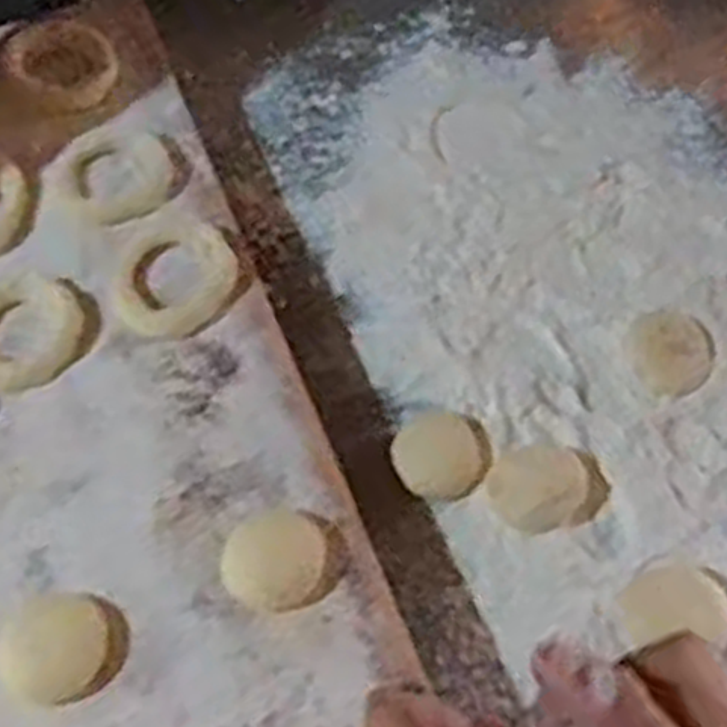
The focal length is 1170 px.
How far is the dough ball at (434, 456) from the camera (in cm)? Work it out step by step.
Edge pixels: (390, 456), (490, 456)
True size: about 5.0 cm
Size in the image = 490 - 390 = 100 px
Depth = focal length * true size / size in the image = 1170 * 5.0 / 100 = 58.5 cm
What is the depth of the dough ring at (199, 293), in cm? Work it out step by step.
Edge pixels: (113, 279), (245, 279)
True size: about 6.6 cm
Size in the image = 245 - 113 = 132 px
Depth = focal length * true size / size in the image = 1170 * 6.6 / 132 = 58.5 cm
